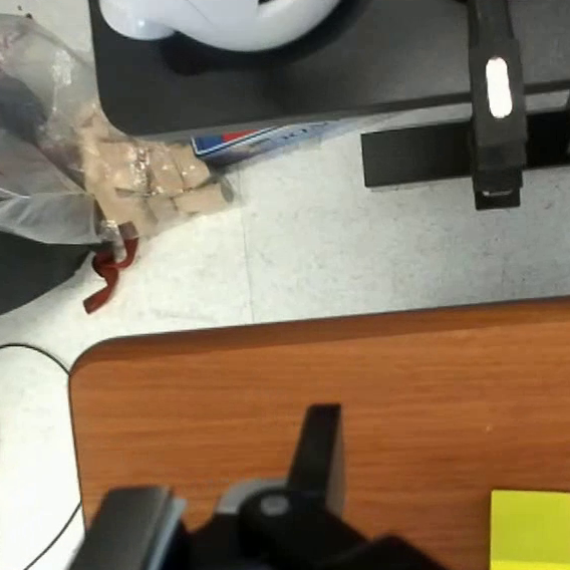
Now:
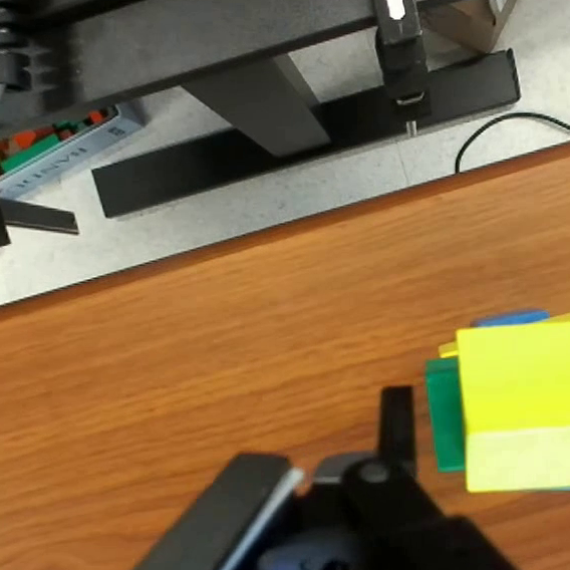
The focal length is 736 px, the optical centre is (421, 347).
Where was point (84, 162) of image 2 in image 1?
[351, 124]
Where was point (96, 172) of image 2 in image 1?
[365, 137]
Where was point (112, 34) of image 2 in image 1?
out of view
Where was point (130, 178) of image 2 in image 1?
[396, 150]
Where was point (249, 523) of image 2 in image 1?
on the gripper
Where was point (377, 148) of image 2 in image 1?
out of view
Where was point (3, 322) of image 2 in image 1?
out of view
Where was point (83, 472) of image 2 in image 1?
out of view
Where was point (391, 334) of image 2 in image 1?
out of view
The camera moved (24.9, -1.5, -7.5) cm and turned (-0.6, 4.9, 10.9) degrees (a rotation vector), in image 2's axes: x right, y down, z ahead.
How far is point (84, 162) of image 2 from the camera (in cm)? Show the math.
Same point in image 1: (351, 124)
Lens distortion: small
Corrected for the turn = (351, 124) rotated by (0.6, -4.9, -10.9) degrees = (244, 136)
Parallax in x = 244 - 84 = 160 px
Pixels from centre = 244 - 421 = -177 px
Depth = (focal length * move right - pixels from centre * move ahead) / parallax = (736 * 24.9 - (-177) * (-7.5)) / 160 = (18326.4 - 1327.5) / 160 = 16998.9 / 160 = 106.2 cm
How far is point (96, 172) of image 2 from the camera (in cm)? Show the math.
Same point in image 1: (365, 137)
Lens distortion: small
Corrected for the turn = (365, 137) rotated by (0.6, -4.9, -10.9) degrees = (261, 147)
Parallax in x = 261 - 96 = 165 px
Pixels from centre = 261 - 421 = -160 px
Depth = (focal length * move right - pixels from centre * move ahead) / parallax = (736 * 24.9 - (-160) * (-7.5)) / 165 = (18326.4 - 1200) / 165 = 17126.4 / 165 = 103.8 cm
